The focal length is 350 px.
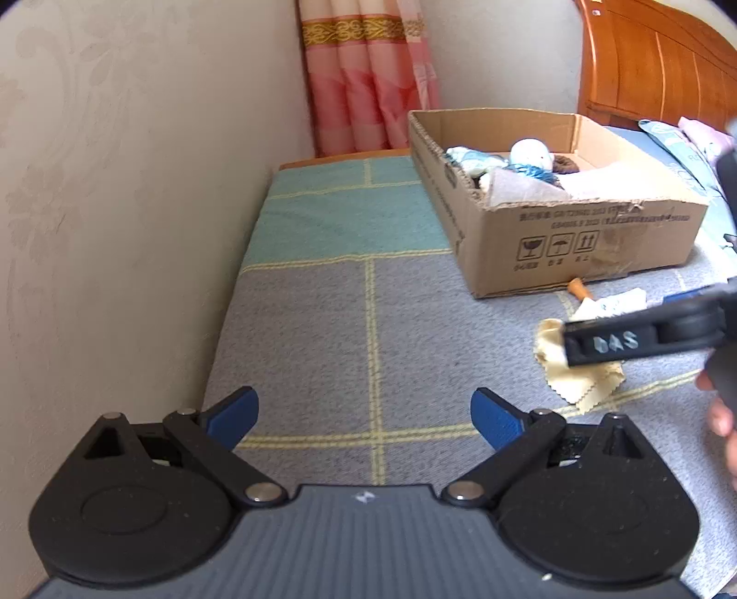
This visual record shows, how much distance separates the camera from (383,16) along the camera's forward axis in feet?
1.806

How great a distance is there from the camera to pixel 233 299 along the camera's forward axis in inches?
10.41

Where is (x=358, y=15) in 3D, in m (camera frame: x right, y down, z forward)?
(-0.014, -0.642, 0.547)

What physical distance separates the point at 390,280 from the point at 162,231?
168 mm

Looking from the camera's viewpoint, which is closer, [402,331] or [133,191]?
[133,191]

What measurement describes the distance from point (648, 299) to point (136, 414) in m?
0.373

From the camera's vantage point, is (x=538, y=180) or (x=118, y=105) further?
(x=538, y=180)

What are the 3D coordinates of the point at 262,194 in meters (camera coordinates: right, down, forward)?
(-0.123, -0.138, 0.387)

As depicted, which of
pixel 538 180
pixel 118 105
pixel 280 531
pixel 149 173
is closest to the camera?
pixel 280 531

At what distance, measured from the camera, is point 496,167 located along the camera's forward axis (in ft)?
0.897

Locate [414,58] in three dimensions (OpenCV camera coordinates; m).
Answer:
(0.118, -0.586, 0.644)

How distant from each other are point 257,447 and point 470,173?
0.287m

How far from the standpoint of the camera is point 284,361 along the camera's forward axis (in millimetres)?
218

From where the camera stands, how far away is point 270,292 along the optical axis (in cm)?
26.4

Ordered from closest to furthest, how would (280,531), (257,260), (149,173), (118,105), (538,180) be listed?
(280,531) < (118,105) < (149,173) < (538,180) < (257,260)

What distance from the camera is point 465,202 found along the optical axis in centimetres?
20.5

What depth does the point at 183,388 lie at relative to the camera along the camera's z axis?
20.1 cm

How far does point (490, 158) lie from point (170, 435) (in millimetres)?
337

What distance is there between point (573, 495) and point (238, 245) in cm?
32.4

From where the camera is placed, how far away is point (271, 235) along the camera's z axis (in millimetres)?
318

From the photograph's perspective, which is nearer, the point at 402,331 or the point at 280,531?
the point at 280,531

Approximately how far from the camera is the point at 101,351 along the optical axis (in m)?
0.133

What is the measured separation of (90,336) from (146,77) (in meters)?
0.168
